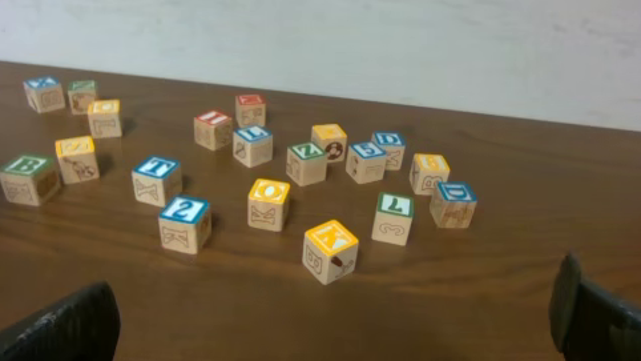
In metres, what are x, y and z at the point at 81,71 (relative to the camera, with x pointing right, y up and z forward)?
(-0.339, 0.155, 0.612)

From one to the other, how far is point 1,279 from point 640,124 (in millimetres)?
766

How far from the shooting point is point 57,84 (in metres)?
0.50

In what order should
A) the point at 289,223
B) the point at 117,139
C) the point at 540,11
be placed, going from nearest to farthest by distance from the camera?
the point at 289,223 → the point at 117,139 → the point at 540,11

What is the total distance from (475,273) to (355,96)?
34.0 cm

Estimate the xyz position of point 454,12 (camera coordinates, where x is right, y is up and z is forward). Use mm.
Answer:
(173, 217, 544)

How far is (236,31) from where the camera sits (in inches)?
22.61

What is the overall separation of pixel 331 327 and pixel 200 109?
0.35 metres

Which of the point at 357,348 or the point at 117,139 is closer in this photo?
the point at 357,348

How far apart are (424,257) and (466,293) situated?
44 mm

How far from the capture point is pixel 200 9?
0.56 metres

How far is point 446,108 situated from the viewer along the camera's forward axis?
0.61 meters

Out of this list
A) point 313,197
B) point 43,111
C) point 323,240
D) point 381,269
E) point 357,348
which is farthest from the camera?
point 43,111

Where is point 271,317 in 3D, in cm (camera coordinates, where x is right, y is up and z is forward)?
(-3.2, -9.2, 29.5)

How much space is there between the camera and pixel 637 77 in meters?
0.57

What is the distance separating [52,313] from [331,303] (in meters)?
0.24

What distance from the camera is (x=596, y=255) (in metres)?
0.37

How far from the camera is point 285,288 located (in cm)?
31.6

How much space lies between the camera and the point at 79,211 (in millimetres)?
365

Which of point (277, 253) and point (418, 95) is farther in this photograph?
point (418, 95)

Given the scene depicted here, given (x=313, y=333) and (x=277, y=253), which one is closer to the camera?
(x=313, y=333)

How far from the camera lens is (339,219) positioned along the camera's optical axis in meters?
0.39

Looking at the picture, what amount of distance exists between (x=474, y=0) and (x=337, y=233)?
1.271ft
